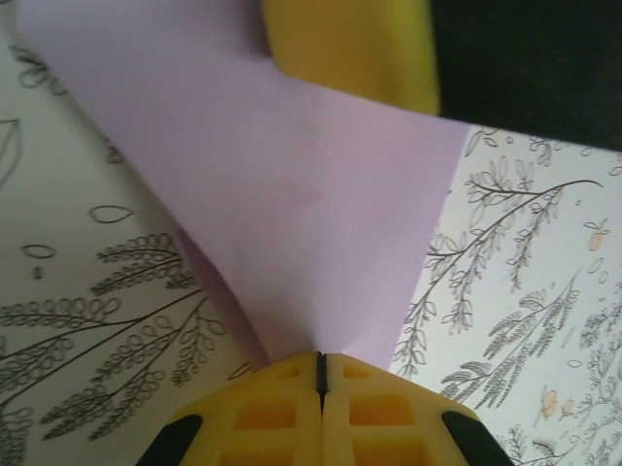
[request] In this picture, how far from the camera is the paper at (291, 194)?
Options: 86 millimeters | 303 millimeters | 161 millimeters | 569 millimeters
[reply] 86 millimeters
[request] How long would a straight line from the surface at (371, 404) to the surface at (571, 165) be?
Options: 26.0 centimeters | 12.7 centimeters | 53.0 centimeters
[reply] 12.7 centimeters
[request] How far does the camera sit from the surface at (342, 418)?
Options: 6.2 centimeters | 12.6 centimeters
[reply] 6.2 centimeters
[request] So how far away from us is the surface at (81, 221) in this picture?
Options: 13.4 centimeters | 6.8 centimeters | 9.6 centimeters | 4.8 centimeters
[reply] 6.8 centimeters
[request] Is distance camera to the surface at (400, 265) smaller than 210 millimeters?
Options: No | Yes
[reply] Yes
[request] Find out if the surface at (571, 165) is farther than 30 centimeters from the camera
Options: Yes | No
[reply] No
